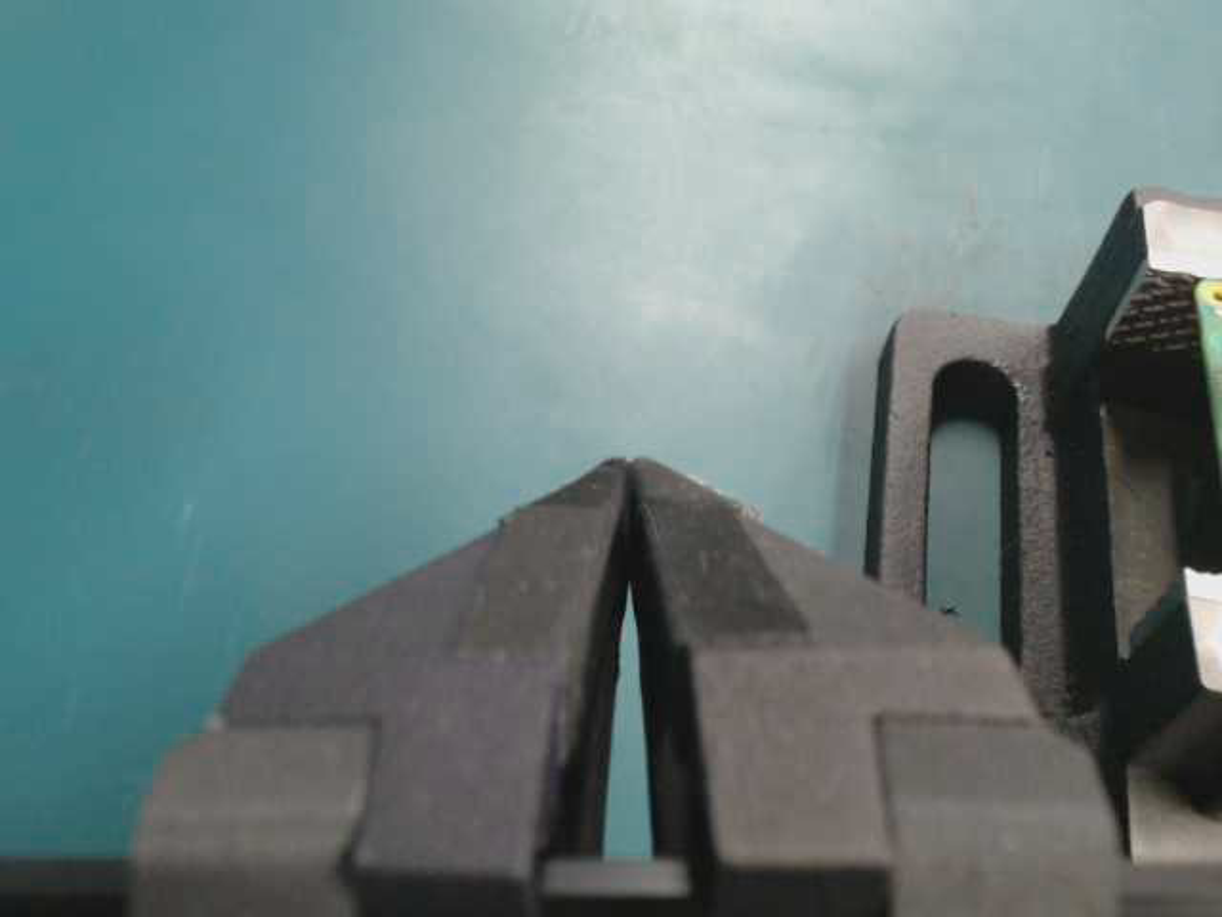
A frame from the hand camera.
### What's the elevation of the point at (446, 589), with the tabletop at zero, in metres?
It's 0.120m up.

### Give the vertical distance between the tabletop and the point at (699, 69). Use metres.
It's 0.000m up.

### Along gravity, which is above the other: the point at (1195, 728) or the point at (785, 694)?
The point at (785, 694) is higher.

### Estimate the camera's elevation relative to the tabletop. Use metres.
It's 0.193m up.

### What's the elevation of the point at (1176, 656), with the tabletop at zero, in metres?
It's 0.051m up.

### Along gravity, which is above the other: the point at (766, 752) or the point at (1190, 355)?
The point at (766, 752) is higher.

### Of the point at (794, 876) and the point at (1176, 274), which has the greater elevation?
The point at (794, 876) is higher.

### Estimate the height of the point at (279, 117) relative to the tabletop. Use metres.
Its height is 0.000m.

